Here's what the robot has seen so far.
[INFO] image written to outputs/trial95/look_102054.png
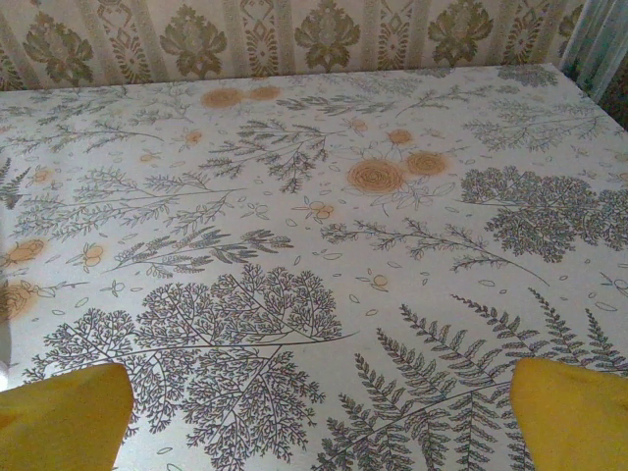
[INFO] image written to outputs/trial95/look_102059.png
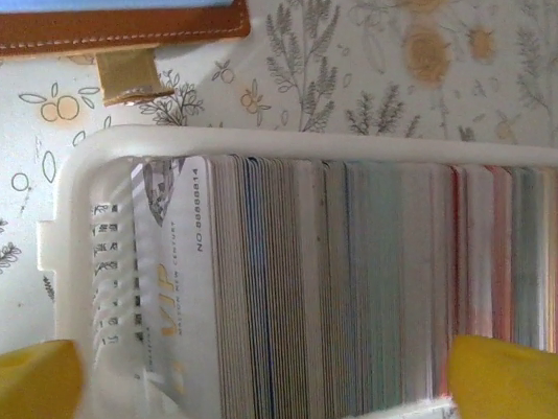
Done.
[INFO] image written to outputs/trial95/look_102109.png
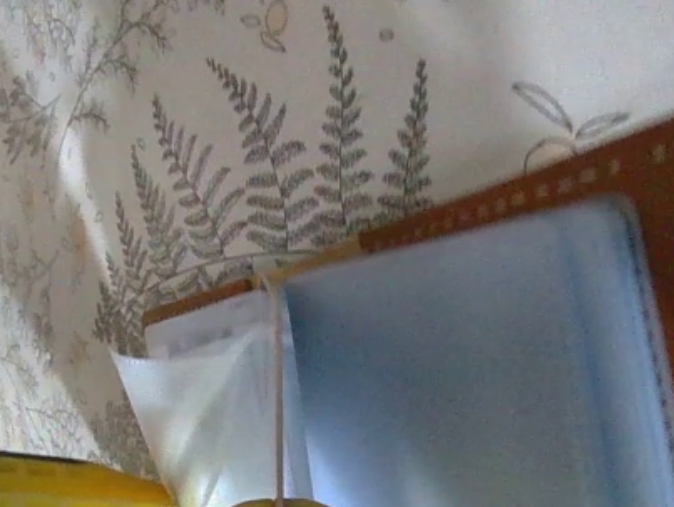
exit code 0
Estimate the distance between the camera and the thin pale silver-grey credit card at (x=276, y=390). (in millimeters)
117
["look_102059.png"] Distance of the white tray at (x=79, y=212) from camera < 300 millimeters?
yes
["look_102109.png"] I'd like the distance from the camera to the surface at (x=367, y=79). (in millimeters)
124
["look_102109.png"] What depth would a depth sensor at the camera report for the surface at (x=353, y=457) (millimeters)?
113
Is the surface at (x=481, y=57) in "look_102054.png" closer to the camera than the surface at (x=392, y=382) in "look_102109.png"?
no
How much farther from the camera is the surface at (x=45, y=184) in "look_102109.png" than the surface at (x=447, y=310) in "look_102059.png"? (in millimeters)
106
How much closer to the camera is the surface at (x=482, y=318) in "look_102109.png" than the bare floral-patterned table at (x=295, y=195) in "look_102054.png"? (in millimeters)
172
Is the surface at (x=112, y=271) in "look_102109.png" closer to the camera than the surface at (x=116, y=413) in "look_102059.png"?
no
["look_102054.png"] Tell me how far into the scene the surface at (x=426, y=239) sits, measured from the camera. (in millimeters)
235
